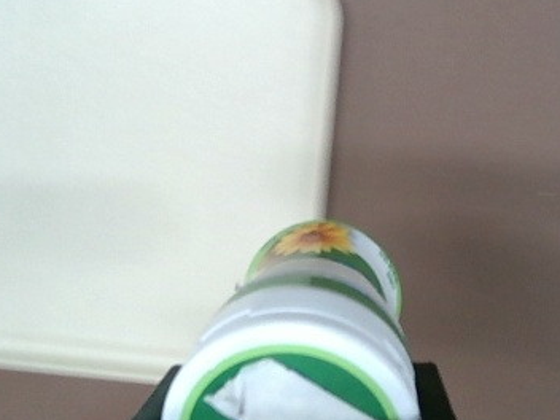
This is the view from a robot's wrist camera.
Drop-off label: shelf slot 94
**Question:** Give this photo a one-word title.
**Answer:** Grasp

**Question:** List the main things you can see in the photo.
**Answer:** container, white tray, brown surface, gripper

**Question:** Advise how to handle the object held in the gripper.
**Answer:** grip its sides firmly, without squeezing hard

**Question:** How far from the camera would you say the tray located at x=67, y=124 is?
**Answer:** 0.376m

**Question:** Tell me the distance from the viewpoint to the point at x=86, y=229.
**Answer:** 0.394m

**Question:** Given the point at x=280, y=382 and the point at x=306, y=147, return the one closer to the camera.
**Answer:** the point at x=280, y=382

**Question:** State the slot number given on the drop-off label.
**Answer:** slot 94

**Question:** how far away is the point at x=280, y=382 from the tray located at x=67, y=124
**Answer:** 0.297m

